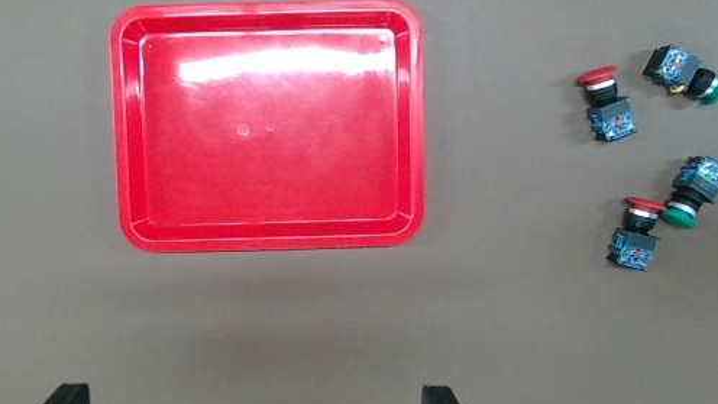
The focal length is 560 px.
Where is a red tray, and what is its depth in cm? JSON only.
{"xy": [265, 126], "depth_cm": 62.8}
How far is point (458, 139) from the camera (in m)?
0.633
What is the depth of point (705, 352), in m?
0.655
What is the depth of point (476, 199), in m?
0.638
